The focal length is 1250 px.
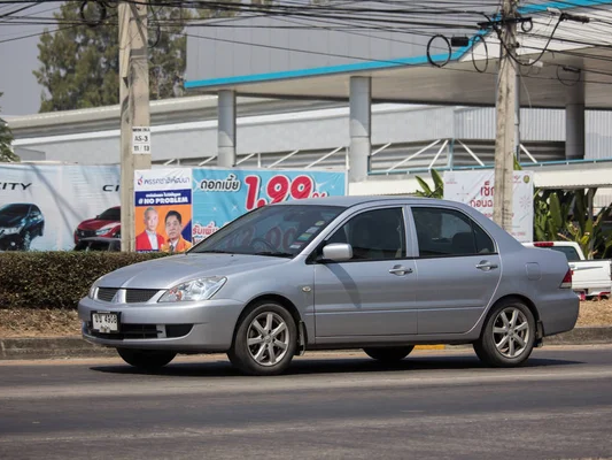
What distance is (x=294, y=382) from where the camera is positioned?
10.3 meters

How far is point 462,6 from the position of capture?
126 feet

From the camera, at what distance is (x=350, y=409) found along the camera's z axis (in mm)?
8622

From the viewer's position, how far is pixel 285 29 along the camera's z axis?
1696 inches

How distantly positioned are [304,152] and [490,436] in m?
54.0

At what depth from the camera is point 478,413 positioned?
8.59 meters

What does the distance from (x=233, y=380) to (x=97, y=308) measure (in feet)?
4.42

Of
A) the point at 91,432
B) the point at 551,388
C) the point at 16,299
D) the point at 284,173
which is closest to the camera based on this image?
the point at 91,432

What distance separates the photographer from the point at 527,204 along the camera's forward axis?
889 inches

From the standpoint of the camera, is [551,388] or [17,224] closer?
[551,388]

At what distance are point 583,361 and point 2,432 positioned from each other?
7.60 meters

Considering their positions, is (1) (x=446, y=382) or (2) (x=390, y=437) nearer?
(2) (x=390, y=437)

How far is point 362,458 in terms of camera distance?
265 inches

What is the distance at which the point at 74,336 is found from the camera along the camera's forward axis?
13.8 meters

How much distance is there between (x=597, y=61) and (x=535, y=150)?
19.8 metres

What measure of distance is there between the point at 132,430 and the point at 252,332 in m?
3.13

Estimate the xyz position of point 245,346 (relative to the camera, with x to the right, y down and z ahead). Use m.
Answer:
(-0.51, 0.98, 10.51)

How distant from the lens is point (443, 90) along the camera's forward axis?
4791 centimetres

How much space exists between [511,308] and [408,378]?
5.95 feet

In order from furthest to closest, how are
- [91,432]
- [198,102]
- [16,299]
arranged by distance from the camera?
[198,102] → [16,299] → [91,432]

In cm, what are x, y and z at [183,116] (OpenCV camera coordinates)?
(-646, -595, 6571)

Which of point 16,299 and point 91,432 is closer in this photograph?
point 91,432

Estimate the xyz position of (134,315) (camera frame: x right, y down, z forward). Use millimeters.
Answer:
(-1419, 710, 10378)
